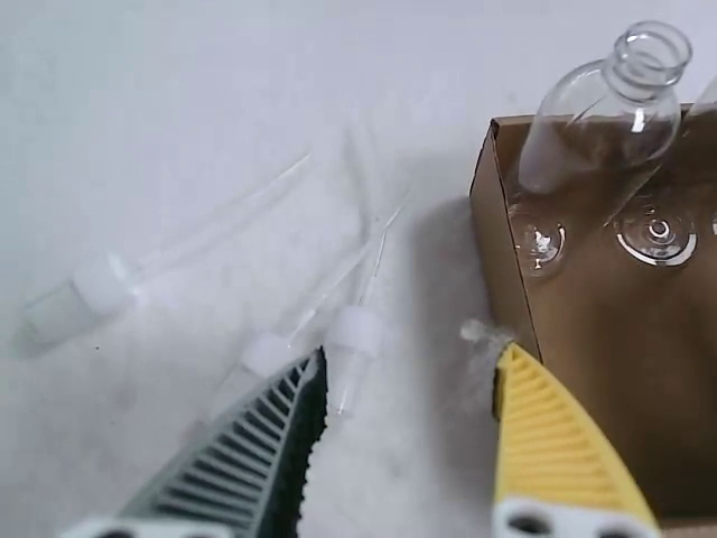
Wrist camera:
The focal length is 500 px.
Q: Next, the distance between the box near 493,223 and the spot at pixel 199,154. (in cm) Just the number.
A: 14.6
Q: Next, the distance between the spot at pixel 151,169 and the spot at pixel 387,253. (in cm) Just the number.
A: 12.2
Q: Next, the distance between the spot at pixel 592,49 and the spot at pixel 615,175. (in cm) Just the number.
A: 14.7
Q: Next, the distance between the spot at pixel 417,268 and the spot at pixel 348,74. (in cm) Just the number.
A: 12.0
